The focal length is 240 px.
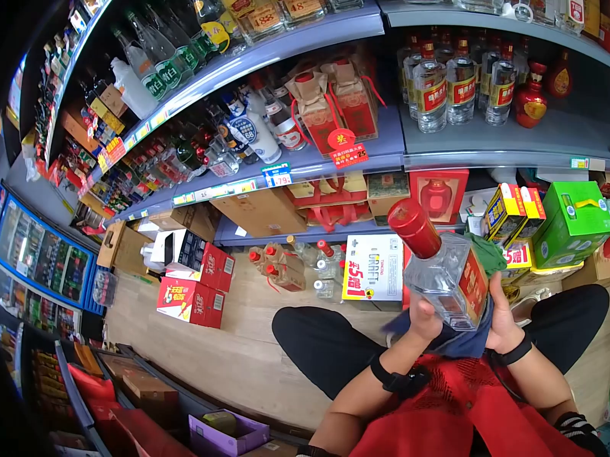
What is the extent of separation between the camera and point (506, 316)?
0.23 meters

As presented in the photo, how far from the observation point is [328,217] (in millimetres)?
871

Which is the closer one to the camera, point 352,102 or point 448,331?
point 448,331

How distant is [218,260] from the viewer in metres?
1.15

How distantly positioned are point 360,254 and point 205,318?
83.9 cm

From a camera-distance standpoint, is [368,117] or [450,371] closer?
[450,371]

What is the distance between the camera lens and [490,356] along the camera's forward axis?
0.26 m

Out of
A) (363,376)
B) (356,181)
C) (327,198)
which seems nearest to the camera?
(363,376)

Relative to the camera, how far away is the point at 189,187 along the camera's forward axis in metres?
0.85

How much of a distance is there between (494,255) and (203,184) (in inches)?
38.17

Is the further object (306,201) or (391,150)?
(306,201)

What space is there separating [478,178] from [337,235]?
1.976 ft

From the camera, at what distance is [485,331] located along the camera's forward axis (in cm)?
24.2

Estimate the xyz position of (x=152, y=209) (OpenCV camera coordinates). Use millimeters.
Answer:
(-760, -92, 983)

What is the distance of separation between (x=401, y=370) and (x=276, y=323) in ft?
1.25

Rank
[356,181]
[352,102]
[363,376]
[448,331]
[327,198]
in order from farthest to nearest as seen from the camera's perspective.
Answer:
1. [327,198]
2. [356,181]
3. [352,102]
4. [363,376]
5. [448,331]

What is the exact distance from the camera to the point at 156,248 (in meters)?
1.02

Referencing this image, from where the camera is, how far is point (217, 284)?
1129 millimetres

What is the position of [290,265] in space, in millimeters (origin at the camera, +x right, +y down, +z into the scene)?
(-61, 151, 964)

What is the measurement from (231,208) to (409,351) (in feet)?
2.38

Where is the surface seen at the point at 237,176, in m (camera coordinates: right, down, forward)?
(-0.225, -0.168, 0.744)

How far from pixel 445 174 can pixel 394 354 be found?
17.85 inches

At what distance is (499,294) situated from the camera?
232 millimetres
